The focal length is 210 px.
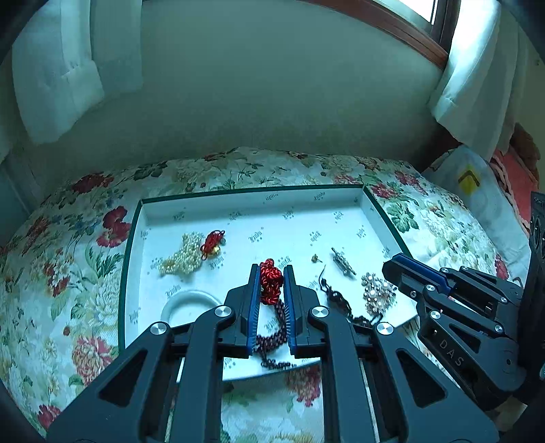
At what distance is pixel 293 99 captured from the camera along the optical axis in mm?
407

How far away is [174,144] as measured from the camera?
0.40 meters

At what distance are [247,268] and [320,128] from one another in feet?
1.32

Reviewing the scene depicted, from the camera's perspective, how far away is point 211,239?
9.20 inches

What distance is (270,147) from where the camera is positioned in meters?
0.48

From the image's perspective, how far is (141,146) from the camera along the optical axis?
14.49 inches

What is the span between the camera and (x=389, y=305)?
0.21 m

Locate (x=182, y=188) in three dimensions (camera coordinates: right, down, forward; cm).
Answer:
(-14.6, -5.1, 31.9)

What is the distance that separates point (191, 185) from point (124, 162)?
0.21 meters

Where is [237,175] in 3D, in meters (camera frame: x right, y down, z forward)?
(-0.058, -0.074, 0.342)

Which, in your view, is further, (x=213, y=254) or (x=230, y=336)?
(x=213, y=254)

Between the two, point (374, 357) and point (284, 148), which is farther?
point (284, 148)

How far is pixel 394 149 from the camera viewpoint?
57.9cm

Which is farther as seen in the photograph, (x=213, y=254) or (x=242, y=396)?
(x=213, y=254)

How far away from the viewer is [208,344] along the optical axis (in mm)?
58

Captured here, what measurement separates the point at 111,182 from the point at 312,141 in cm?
47.2

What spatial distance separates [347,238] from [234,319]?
0.767 ft
